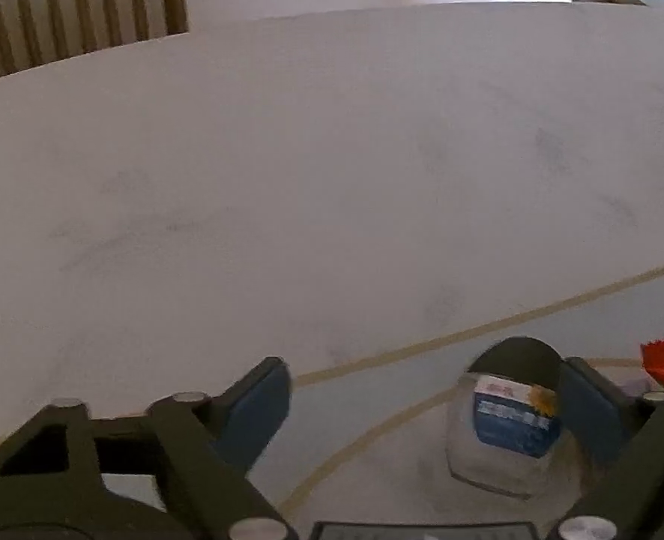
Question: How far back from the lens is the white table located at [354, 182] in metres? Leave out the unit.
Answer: 0.258

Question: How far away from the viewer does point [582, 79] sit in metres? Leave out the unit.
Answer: 0.323

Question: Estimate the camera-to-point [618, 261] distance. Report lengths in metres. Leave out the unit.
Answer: 0.215

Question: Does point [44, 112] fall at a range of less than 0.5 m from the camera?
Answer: yes

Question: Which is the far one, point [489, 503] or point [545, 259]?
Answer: point [545, 259]

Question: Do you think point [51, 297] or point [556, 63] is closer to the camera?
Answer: point [51, 297]

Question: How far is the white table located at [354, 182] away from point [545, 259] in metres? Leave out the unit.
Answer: 0.094

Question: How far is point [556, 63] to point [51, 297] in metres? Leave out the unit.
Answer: 0.331

